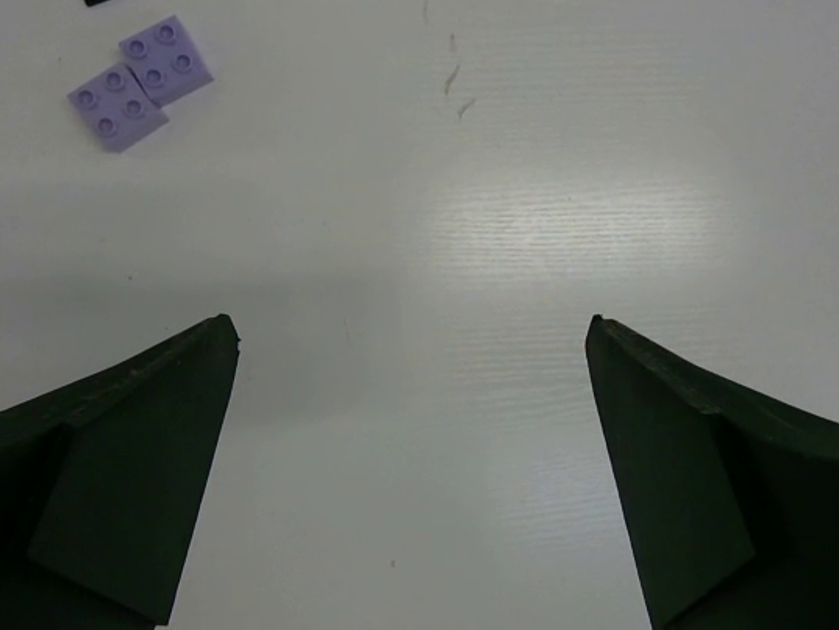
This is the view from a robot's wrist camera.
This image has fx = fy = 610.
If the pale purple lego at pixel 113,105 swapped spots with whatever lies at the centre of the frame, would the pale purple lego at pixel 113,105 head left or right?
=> Right.
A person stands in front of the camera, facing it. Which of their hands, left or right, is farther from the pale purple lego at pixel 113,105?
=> Left.
